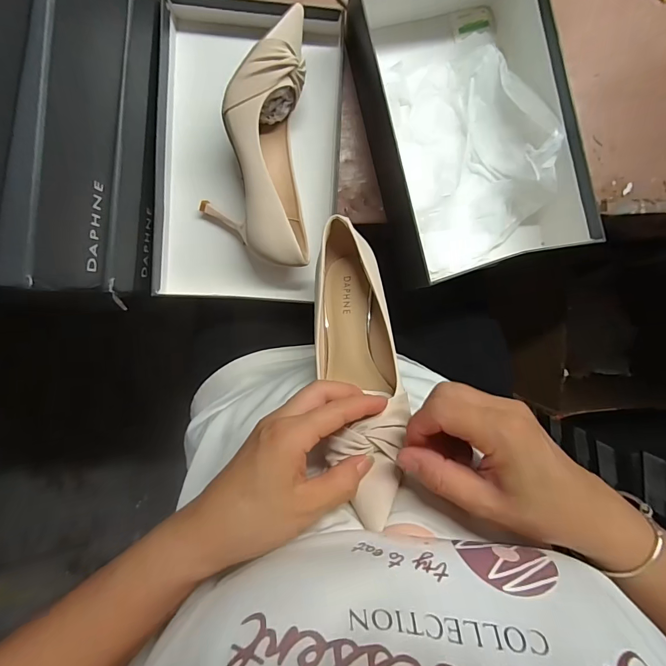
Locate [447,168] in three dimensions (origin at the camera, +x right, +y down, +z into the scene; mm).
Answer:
(124, -178, 407)

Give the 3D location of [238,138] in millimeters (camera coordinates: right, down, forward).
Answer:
(-88, -185, 354)

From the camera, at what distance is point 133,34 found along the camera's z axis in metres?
0.329

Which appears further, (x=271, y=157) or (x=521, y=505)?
(x=271, y=157)

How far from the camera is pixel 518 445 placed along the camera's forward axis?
8.97 inches

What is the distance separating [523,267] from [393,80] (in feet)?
1.639

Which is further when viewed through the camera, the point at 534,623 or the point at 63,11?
the point at 63,11

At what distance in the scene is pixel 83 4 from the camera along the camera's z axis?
263 mm

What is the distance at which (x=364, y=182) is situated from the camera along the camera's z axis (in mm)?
435

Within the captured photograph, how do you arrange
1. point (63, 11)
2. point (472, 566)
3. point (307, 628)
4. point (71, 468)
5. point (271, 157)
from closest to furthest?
point (307, 628) < point (472, 566) < point (63, 11) < point (271, 157) < point (71, 468)

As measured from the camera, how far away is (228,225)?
0.426 metres

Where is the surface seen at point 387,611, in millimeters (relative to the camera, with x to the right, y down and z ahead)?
(26, 129, 193)

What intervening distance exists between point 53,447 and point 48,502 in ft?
0.523

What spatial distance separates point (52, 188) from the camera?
25.5 cm

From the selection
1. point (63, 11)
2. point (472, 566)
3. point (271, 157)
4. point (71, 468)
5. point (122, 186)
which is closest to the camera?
point (472, 566)

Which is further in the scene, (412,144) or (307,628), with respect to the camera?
(412,144)

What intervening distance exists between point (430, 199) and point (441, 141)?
7.1 centimetres

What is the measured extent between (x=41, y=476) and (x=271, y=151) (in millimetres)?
1223

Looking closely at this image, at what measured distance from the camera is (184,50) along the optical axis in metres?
0.413

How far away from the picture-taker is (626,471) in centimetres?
74.4

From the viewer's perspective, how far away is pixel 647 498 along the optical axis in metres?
0.721

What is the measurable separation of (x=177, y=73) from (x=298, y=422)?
403 millimetres

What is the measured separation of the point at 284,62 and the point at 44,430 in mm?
1226
